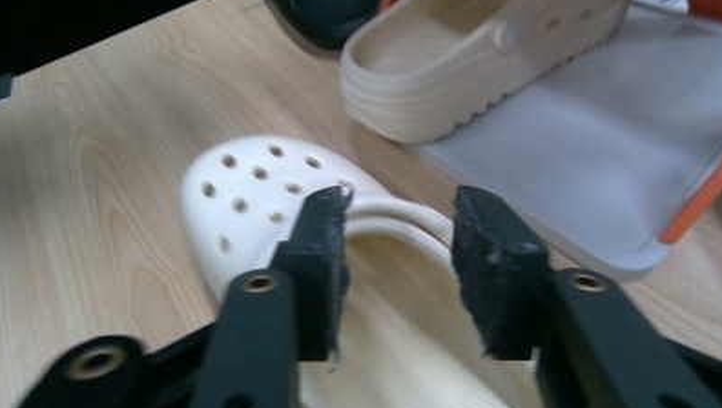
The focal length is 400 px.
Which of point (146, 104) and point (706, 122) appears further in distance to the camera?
point (146, 104)

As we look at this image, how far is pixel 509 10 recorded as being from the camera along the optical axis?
23.1 centimetres

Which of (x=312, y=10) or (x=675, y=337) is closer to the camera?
(x=675, y=337)

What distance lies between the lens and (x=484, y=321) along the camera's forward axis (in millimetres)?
82

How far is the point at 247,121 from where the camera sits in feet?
1.054

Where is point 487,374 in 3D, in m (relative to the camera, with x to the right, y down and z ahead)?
(0.058, 0.079, 0.182)

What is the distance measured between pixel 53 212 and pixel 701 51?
19.30 inches

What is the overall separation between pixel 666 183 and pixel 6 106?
54.6 cm

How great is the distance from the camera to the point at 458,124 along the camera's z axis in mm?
273

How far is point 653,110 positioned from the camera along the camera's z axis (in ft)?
0.847

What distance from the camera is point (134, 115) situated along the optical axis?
0.346 m

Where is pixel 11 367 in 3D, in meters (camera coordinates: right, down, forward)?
(-0.193, 0.090, 0.223)

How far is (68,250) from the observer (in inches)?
10.47

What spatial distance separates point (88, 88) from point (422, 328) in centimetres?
38.8

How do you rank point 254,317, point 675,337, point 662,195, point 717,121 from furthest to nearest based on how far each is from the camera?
point 717,121 → point 662,195 → point 675,337 → point 254,317

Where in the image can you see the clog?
(257, 188)

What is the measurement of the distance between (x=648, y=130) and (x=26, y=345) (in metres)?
0.397

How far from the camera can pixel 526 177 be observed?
239mm
